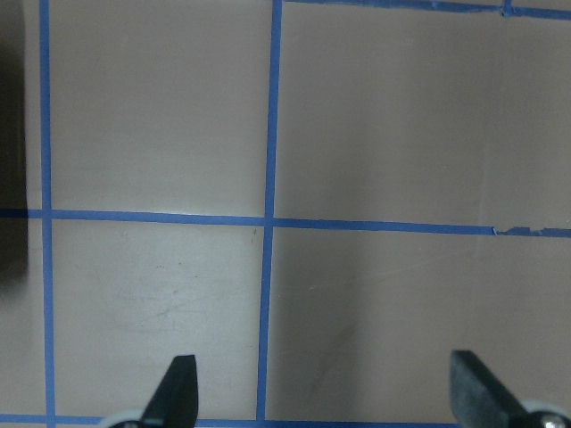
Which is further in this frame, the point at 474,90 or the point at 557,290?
the point at 557,290

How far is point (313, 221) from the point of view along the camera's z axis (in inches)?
18.02

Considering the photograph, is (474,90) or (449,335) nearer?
(474,90)

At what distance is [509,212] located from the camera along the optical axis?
46.5 centimetres

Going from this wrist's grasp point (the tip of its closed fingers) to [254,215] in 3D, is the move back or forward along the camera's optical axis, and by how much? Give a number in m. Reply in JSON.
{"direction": "forward", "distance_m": 0.294}

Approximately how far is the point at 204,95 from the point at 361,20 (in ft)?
0.60

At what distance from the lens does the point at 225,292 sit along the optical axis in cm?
46.3

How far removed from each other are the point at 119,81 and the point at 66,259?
202mm

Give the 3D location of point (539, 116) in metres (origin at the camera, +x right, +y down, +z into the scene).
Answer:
(0.275, -0.107, 0.453)

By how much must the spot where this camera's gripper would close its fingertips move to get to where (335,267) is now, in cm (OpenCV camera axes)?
(3.9, 0.3, 30.4)

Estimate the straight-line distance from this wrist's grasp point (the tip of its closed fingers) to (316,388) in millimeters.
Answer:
353

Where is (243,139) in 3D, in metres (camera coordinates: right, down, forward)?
(-0.050, -0.079, 0.444)

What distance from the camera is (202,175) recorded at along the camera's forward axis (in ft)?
1.47

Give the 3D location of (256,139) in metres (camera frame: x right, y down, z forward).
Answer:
(-0.035, -0.079, 0.444)

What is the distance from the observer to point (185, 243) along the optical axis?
45.5 cm

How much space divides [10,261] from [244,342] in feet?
0.89

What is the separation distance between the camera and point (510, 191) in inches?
18.19

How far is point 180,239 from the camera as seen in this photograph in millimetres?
454

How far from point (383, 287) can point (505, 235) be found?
0.494ft

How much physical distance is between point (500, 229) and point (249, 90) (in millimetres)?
320

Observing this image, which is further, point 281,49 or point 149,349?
point 149,349

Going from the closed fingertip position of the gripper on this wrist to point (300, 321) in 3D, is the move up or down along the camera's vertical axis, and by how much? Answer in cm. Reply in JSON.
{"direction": "down", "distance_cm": 6.5}

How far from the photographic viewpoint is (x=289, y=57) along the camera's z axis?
43.5cm

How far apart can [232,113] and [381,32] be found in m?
0.18

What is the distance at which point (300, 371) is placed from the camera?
0.48 m
